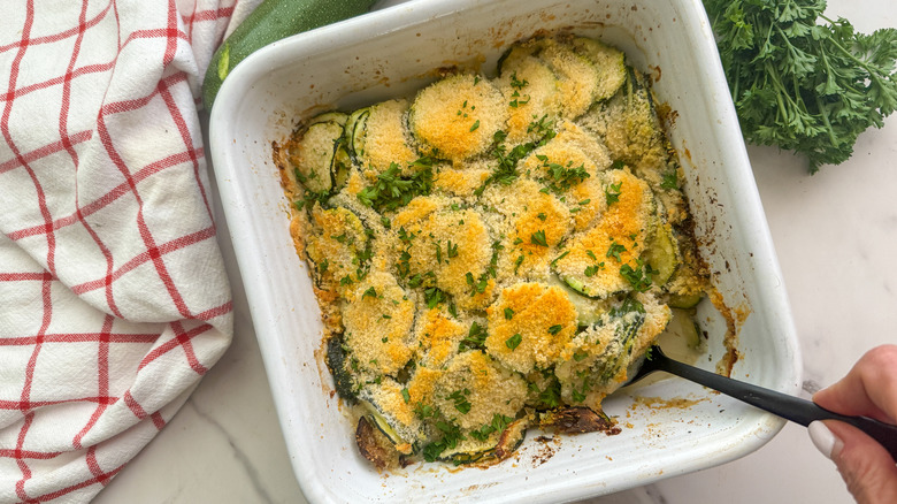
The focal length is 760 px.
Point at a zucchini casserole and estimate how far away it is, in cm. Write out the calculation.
Pixel: (491, 249)
Edges: (353, 418), (639, 73)
Size in pixels = sqrt((639 - 353)**2 + (418 - 73)**2) = 448 px
True size ~ 20.0 cm
Distance = focal length * true size / size in pixels = 760 * 20.0 / 448 = 33.9 cm
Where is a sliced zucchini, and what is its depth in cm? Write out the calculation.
Pixel: (612, 242)
Edges: (588, 296), (641, 180)
Size in pixels = sqrt((641 - 588)**2 + (296 - 180)**2) = 128 px
True size ~ 5.5 cm
Distance = focal length * true size / size in pixels = 760 * 5.5 / 128 = 32.7 cm
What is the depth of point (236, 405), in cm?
39.6
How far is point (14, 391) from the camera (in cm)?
37.7
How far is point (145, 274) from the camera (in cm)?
36.4
